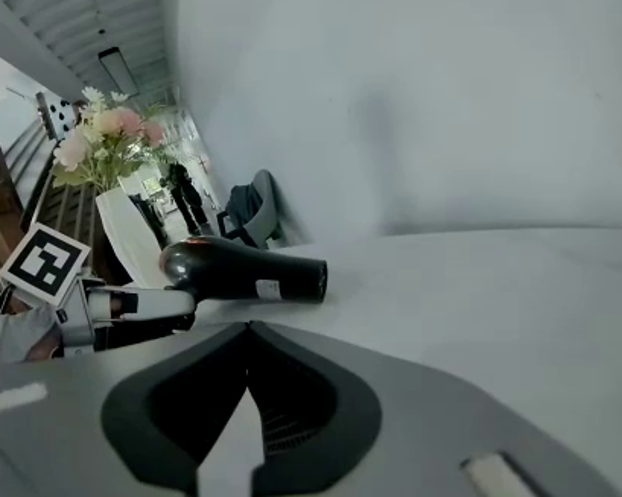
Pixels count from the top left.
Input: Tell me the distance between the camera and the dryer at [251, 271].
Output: approx. 25 cm
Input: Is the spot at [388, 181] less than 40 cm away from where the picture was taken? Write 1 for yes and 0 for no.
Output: 0
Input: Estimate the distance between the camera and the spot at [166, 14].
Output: approx. 111 cm
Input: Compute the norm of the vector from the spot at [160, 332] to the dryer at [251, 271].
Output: approx. 12 cm
